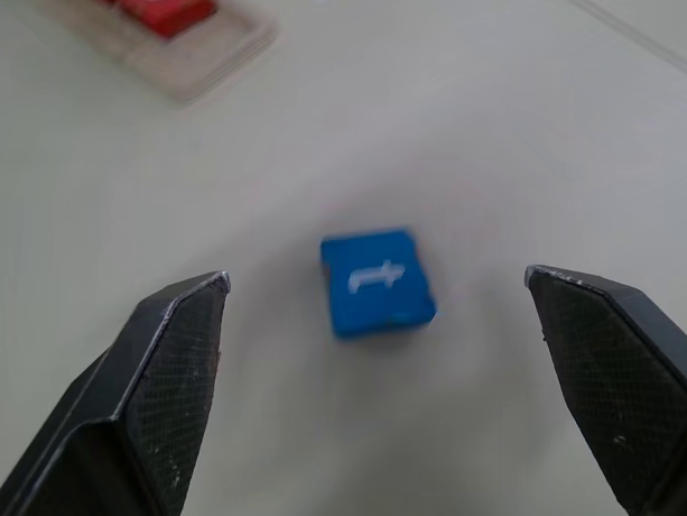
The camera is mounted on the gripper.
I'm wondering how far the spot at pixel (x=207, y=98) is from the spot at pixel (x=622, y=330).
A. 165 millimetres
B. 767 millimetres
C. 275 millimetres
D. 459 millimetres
A
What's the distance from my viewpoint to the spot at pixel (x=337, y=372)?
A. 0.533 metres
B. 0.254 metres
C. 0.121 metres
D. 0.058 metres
C
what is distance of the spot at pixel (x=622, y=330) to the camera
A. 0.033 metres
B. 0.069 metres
B
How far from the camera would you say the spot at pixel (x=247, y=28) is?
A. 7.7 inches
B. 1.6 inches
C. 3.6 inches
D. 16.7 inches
A
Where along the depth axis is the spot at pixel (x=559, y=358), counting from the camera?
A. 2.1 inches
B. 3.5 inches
B
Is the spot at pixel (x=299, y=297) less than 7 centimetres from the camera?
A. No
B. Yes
A
